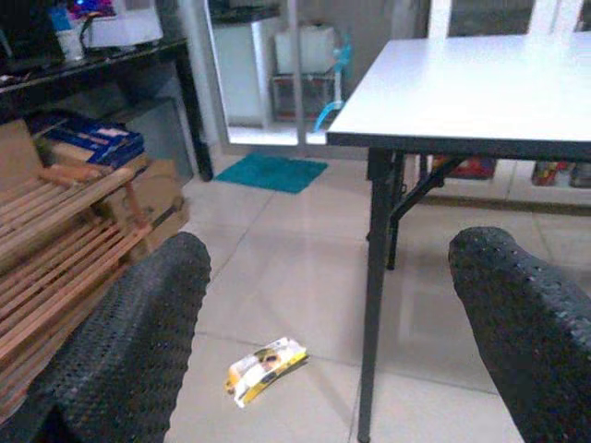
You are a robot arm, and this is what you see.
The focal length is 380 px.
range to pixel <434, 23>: 1273 millimeters.
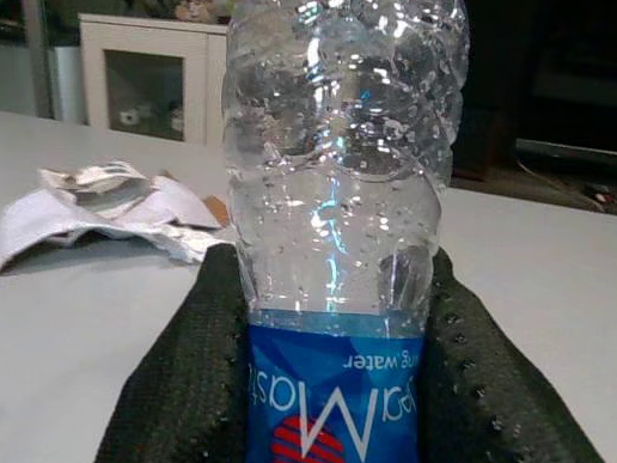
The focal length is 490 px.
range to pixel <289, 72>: 79 millimeters.
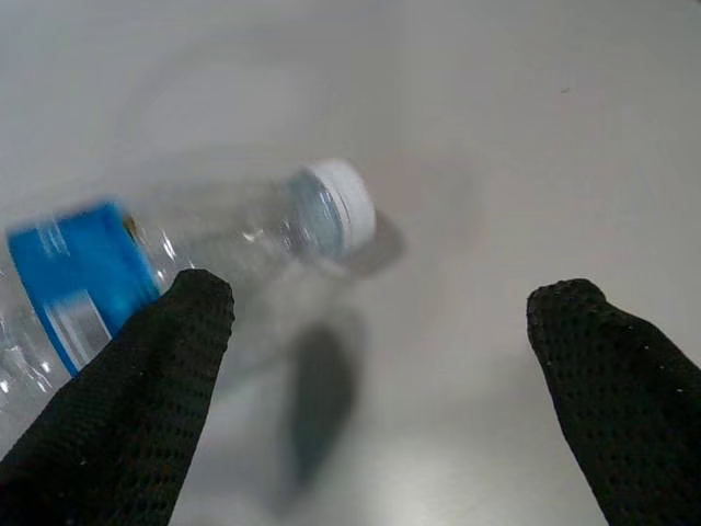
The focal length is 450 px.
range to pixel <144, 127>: 173 millimeters.
